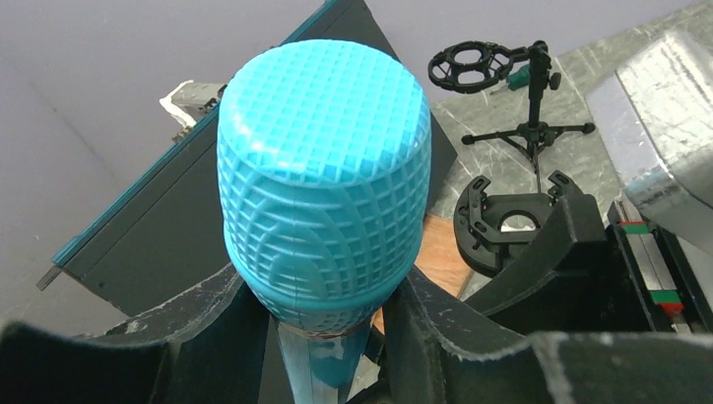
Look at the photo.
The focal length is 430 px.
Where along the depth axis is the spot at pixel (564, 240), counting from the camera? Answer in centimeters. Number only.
13.6

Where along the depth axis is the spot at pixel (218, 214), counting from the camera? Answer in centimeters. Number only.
39.0

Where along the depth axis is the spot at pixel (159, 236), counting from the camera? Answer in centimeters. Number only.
35.4

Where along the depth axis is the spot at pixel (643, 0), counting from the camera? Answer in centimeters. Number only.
78.2

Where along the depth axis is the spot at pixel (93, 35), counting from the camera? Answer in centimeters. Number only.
58.2

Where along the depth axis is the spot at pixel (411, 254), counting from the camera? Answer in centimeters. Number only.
9.5

